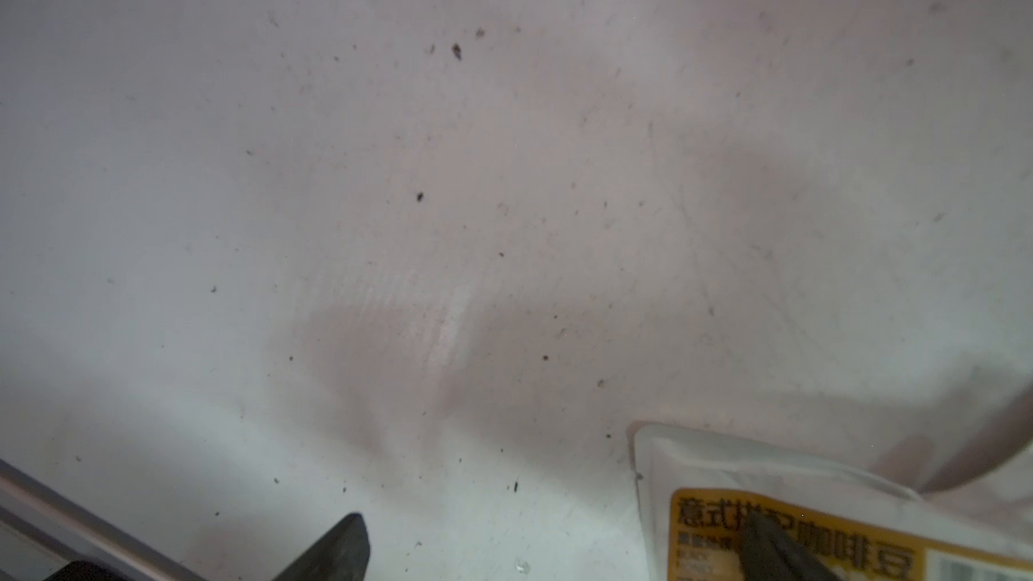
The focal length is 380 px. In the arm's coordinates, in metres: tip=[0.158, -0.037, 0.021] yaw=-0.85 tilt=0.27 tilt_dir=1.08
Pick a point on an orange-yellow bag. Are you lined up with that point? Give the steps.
Orange-yellow bag: at (861, 548)
Where the gripper would land: (556, 494)
Offset right in the image ≈ 0.072 m
Offset up in the image ≈ 0.002 m
Image right, in the arm's axes = (cos(yaw), sin(yaw)) = (cos(-0.85), sin(-0.85)) = (0.660, -0.751)
Image up, in the arm's axes = (-sin(yaw), cos(yaw)) = (0.751, 0.660)
Move = offset right · image right + offset up · image up = 0.072 · (0.660, -0.751) + 0.002 · (0.751, 0.660) = (0.049, -0.053) m
Goal = tip + move = (0.158, -0.037) + (0.049, -0.053) = (0.207, -0.090) m
Length of the move = √(0.049² + (-0.053)²) = 0.072 m
Lined up (within 0.02 m)? 0.072 ≥ 0.02, so no
